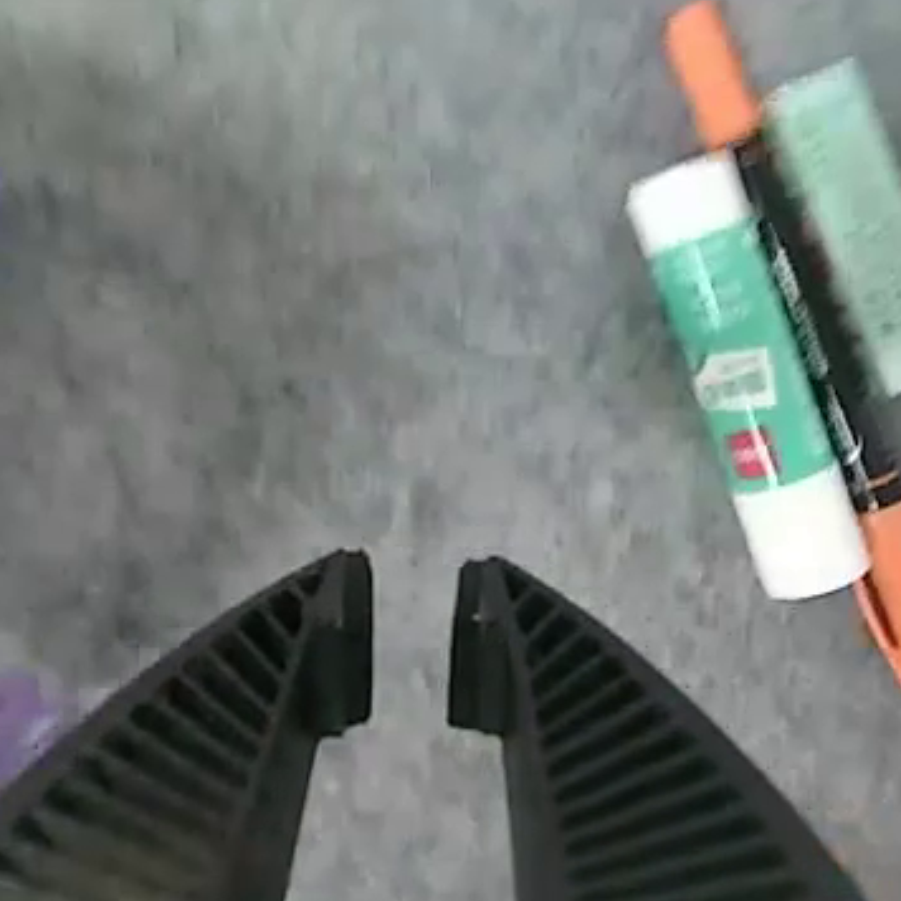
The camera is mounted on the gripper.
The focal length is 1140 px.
What gripper opening do I need for the glue stick at (692, 216)? Tell me briefly.
Answer:
Roughly 2.0 centimetres.
Looking at this photo, what's the depth of the glue stick at (692, 216)? Tell me briefly.
Answer:
Somewhere near 21.6 centimetres.
The glue stick at (692, 216) length? Tell me briefly.
Answer:
I'd say 8.4 centimetres.
